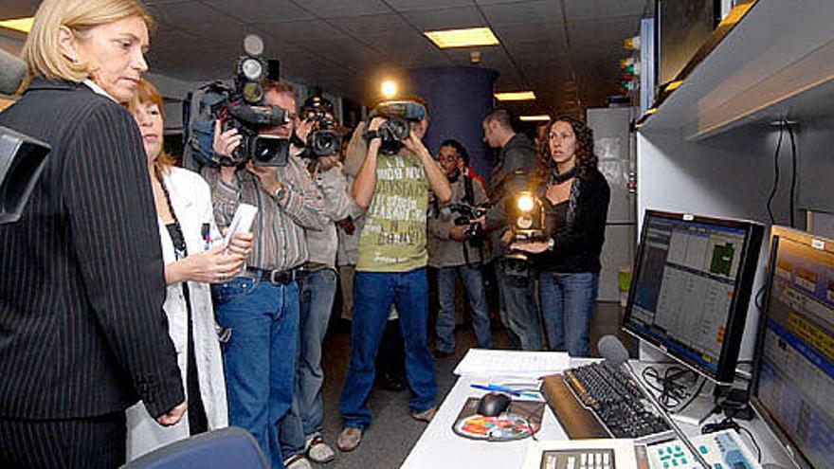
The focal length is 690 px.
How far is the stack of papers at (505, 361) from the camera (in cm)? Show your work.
Opposite edges: (459, 362), (570, 366)
True size ~ 29.9 cm
Size in pixels = sqrt((570 - 459)**2 + (366 - 362)**2) = 111 px
Depth = focal length * true size / size in pixels = 690 * 29.9 / 111 = 185.9 cm
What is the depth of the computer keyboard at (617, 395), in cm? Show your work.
Opposite edges: (564, 373), (672, 436)
True size ~ 25.3 cm
Size in pixels = sqrt((672 - 564)**2 + (436 - 373)**2) = 125 px
Depth = focal length * true size / size in pixels = 690 * 25.3 / 125 = 139.7 cm
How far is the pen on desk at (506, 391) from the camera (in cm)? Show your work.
Opposite edges: (469, 385), (541, 397)
True size ~ 17.5 cm
Size in pixels = sqrt((541 - 469)**2 + (397 - 385)**2) = 73 px
Depth = focal length * true size / size in pixels = 690 * 17.5 / 73 = 165.4 cm
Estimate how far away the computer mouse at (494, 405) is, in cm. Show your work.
Opposite edges: (478, 404), (510, 404)
True size ~ 6.9 cm
Size in pixels = 510 - 478 = 32 px
Depth = focal length * true size / size in pixels = 690 * 6.9 / 32 = 148.8 cm
